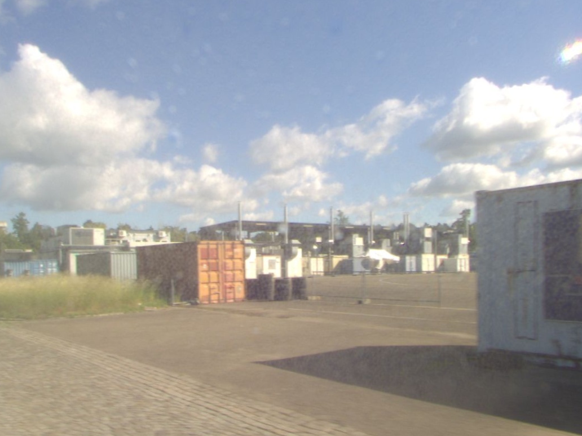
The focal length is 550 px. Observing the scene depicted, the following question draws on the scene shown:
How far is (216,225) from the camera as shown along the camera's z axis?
7102 centimetres

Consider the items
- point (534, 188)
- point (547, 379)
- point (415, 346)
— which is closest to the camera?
point (547, 379)

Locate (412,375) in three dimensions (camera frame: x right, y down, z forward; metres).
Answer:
(1.65, 2.08, 7.63)

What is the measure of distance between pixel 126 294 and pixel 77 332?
750 centimetres

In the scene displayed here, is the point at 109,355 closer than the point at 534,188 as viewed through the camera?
No

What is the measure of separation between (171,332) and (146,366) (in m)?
4.11

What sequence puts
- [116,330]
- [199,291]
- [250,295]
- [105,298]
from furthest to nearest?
[250,295], [199,291], [105,298], [116,330]

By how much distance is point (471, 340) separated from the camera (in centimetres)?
1097

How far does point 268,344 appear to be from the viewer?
1065cm

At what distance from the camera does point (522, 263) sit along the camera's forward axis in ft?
28.3

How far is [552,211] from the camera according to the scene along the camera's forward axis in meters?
8.30

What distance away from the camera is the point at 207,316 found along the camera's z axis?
52.8ft

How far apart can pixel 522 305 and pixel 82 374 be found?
662cm

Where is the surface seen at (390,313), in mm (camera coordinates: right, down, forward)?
(2915, 2732, 16545)

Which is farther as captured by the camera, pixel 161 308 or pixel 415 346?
pixel 161 308

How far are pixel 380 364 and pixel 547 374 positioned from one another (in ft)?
7.40

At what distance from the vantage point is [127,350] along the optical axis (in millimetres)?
10081

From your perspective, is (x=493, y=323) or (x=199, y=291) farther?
(x=199, y=291)

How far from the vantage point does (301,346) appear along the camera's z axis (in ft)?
34.1

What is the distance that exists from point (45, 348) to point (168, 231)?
55.0m

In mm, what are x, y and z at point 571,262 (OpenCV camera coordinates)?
(3847, 617, 8061)

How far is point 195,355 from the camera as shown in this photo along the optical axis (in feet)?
30.8

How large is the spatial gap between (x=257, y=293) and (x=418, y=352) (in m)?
15.9
